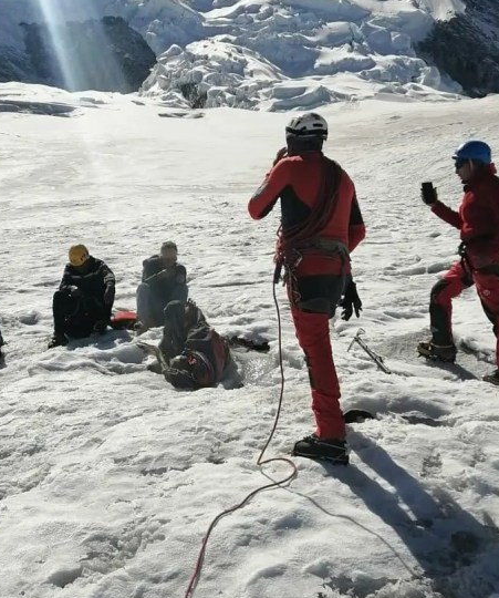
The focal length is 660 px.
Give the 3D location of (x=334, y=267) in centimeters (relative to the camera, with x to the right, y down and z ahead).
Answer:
(56, -21, 446)

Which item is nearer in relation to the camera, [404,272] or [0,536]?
[0,536]

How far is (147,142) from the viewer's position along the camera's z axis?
35421mm

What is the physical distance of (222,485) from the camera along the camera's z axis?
424cm

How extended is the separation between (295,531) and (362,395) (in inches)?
75.1

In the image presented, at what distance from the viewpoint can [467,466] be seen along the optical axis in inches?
173

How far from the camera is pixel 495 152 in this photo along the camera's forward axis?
65.5 ft

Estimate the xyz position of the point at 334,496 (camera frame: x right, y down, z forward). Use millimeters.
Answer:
(520, 1221, 4100)

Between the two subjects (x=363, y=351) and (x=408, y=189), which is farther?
(x=408, y=189)

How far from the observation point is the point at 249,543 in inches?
144

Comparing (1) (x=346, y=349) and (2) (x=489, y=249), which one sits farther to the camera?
(1) (x=346, y=349)

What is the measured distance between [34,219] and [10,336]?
10.6 meters

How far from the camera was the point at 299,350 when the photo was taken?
6698 millimetres

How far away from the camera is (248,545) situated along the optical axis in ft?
12.0

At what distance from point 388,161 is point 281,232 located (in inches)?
738

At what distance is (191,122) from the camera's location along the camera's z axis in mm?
45252

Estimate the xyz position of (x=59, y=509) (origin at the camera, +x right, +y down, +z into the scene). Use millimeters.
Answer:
(-1202, 1329, 4047)

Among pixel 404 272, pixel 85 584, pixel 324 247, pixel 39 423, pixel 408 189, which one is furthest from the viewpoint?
pixel 408 189

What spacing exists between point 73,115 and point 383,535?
182ft

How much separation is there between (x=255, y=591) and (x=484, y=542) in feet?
4.40

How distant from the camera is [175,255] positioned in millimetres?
7985

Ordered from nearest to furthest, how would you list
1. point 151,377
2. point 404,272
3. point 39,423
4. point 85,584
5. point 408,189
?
point 85,584 → point 39,423 → point 151,377 → point 404,272 → point 408,189

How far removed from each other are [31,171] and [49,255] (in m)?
16.0
